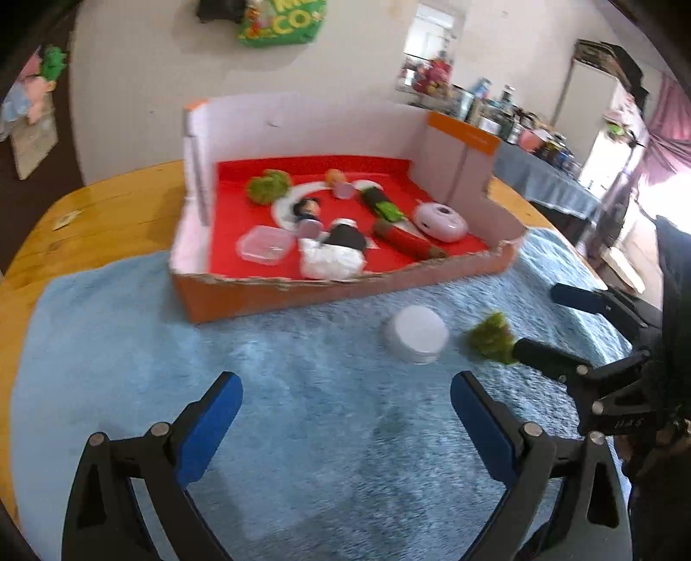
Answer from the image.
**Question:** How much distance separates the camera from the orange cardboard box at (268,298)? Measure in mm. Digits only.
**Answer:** 146

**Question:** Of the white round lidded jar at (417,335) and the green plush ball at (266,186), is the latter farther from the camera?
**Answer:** Yes

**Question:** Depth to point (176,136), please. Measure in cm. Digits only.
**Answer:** 94.8

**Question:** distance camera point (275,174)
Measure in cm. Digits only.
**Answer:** 23.7

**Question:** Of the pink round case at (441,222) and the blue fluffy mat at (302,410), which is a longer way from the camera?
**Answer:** pink round case

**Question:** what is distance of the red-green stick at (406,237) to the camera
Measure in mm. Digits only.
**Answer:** 221

